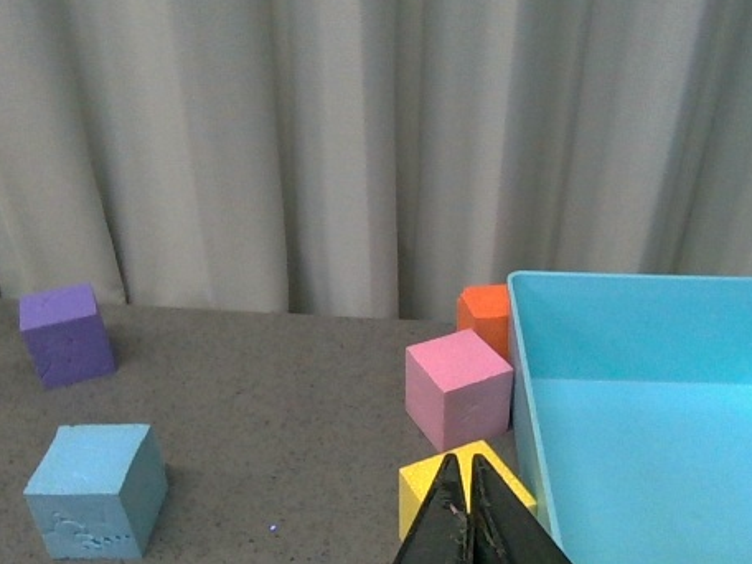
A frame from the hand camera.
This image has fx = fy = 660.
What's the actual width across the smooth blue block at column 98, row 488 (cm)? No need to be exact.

9 cm

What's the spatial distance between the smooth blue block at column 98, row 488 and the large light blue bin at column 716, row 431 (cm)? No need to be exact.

44 cm

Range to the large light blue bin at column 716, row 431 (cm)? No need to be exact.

51 cm

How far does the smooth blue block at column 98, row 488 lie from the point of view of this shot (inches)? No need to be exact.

15 in

